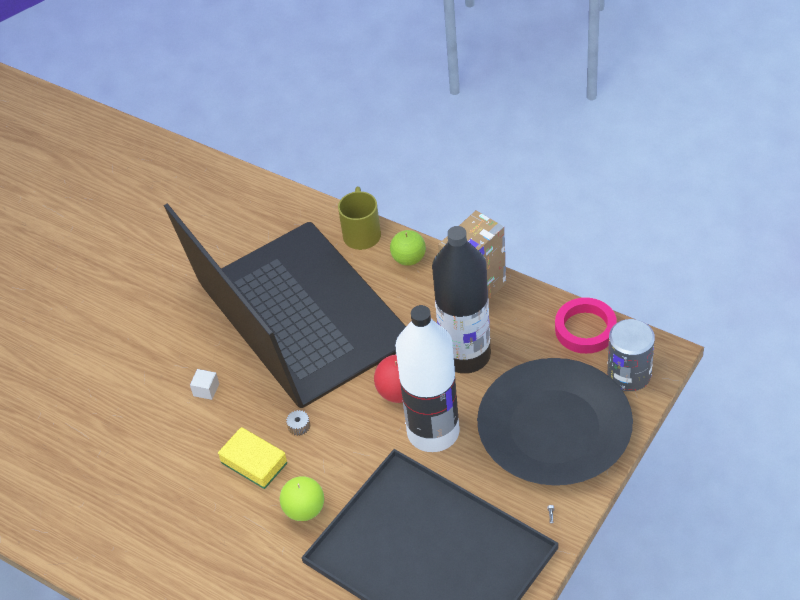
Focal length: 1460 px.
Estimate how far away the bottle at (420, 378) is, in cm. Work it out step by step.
True size ≈ 8.4 cm
Edge pixels: (400, 380), (454, 376)
Apparent size = √((454 − 400)² + (380 − 376)²) = 54 px
Depth = focal length × true size / apparent size = 1460 × 8.4 / 54 = 227.1 cm
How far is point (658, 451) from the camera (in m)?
3.28
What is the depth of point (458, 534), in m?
2.30
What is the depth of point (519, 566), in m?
2.26
